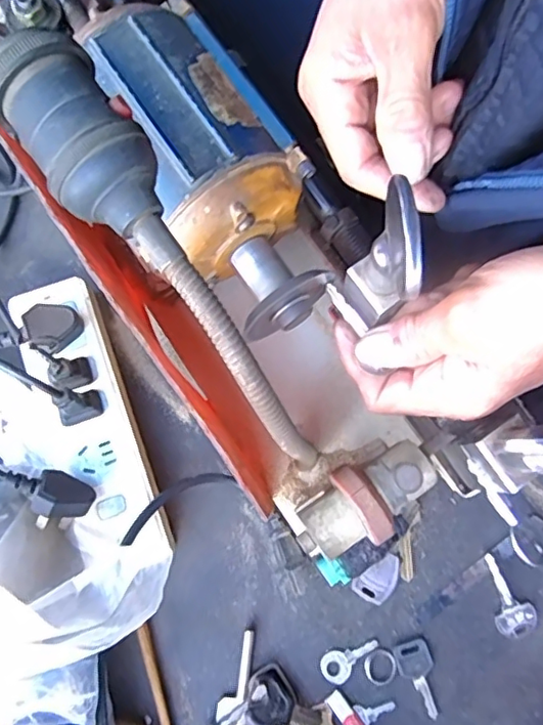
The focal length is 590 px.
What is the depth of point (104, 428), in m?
0.381
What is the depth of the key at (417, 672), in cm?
37.7
